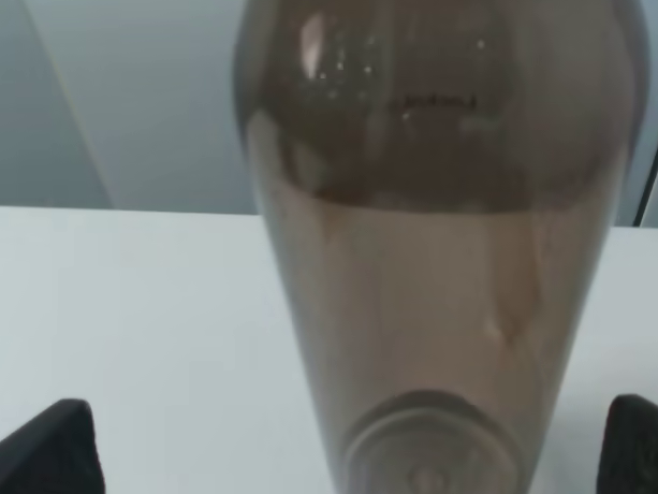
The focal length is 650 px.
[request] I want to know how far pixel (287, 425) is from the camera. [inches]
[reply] 10.7
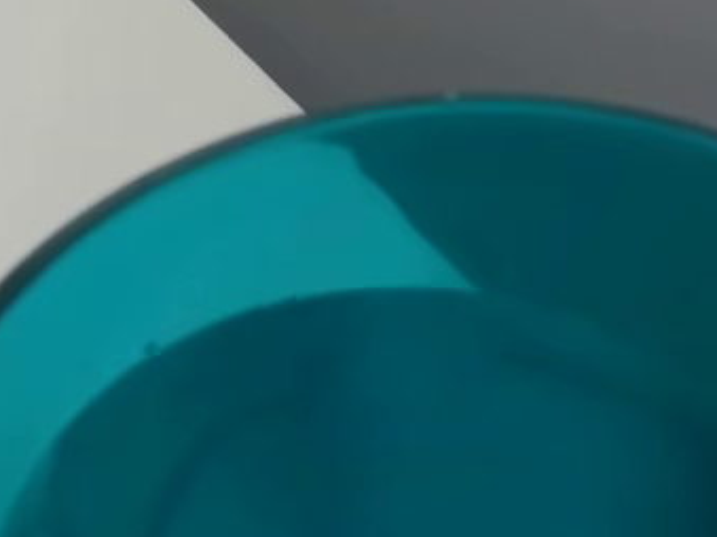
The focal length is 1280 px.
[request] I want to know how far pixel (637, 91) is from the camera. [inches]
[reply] 17.1
